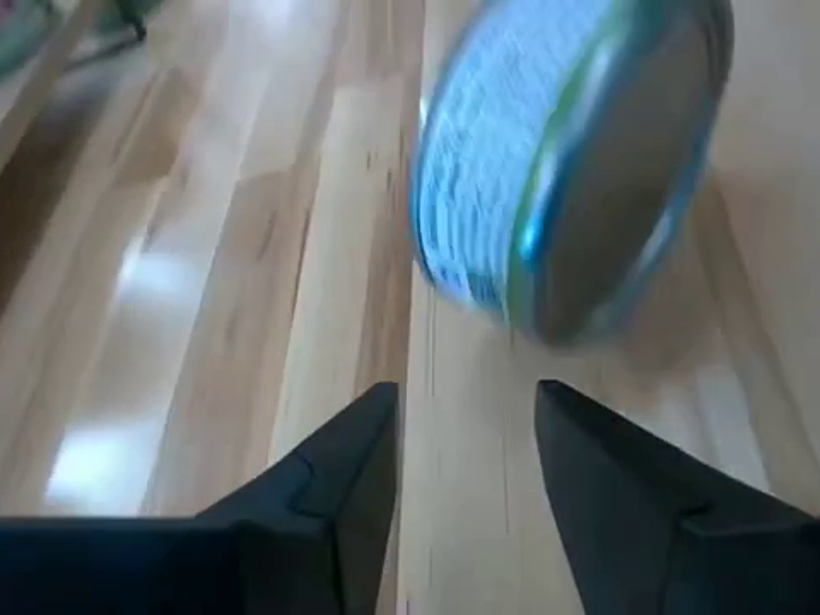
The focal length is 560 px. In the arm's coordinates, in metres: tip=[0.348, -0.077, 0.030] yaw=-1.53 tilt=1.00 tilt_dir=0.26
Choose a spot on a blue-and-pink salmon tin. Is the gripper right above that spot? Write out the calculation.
Blue-and-pink salmon tin: at (569, 113)
Going straight down, the gripper lands at: (516, 478)
Error right in the image ≈ 0.027 m
Error up in the image ≈ 0.035 m
Image right, in the arm's axes = (cos(yaw), sin(yaw)) = (cos(-1.53), sin(-1.53)) = (0.041, -0.999)
Image up, in the arm's axes = (-sin(yaw), cos(yaw)) = (0.999, 0.041)
Move = error right × image right + error up × image up = 0.027 × (0.041, -0.999) + 0.035 × (0.999, 0.041) = (0.036, -0.026) m
Goal = tip + move = (0.348, -0.077) + (0.036, -0.026) = (0.384, -0.103) m
Distance to move = √(0.036² + (-0.026)²) = 0.044 m
Lined up (within 0.02 m)? 0.044 ≥ 0.02, so no
